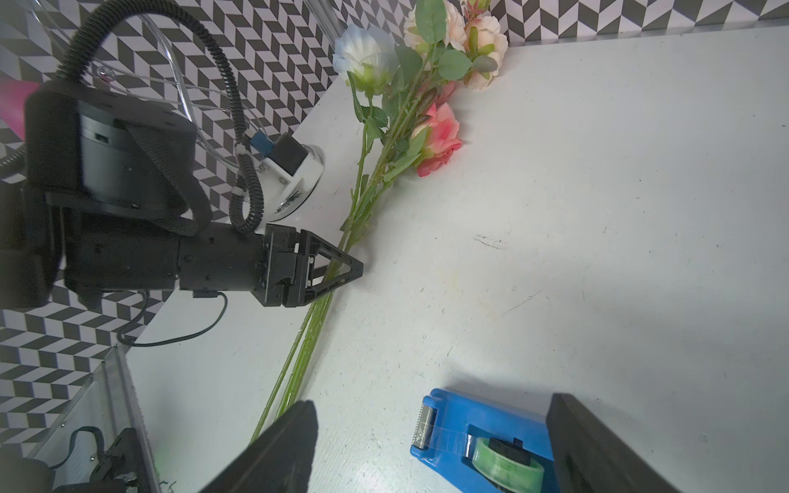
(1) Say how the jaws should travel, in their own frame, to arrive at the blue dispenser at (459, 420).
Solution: right by 0.040 m, then down by 0.120 m, then forward by 0.077 m
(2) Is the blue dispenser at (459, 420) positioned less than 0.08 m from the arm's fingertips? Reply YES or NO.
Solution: NO
